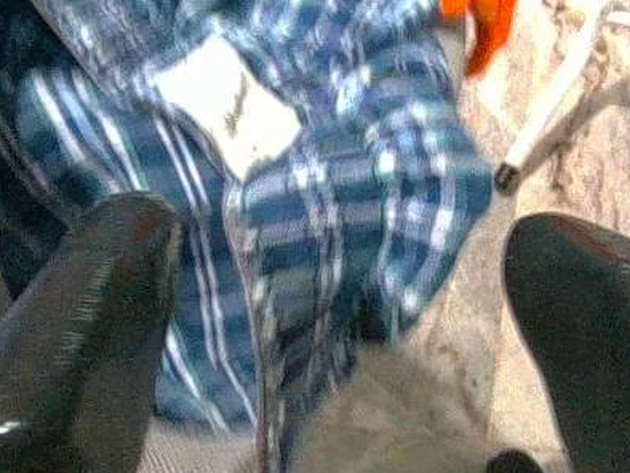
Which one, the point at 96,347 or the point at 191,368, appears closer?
the point at 96,347

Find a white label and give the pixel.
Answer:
(231, 109)

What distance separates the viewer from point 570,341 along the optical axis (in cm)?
8.4

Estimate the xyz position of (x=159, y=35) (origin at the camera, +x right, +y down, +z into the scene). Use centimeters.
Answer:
(-4.8, -6.2, 19.7)

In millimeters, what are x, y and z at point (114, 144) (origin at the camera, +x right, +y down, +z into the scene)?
(-54, -25, 175)

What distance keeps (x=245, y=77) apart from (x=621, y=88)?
916 mm

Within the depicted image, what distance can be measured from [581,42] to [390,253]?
2.941ft

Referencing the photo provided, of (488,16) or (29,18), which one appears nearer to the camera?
(29,18)

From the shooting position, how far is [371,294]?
0.618 feet

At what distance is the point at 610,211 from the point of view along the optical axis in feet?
2.92

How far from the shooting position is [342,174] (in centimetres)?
17.6

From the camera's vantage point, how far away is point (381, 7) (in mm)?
197

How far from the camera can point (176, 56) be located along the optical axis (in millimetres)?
191

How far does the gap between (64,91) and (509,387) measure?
2.362 feet

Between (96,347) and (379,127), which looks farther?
(379,127)

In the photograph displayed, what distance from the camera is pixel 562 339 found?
8.6 centimetres

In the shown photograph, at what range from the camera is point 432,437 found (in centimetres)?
77.0

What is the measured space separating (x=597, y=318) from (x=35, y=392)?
61 mm
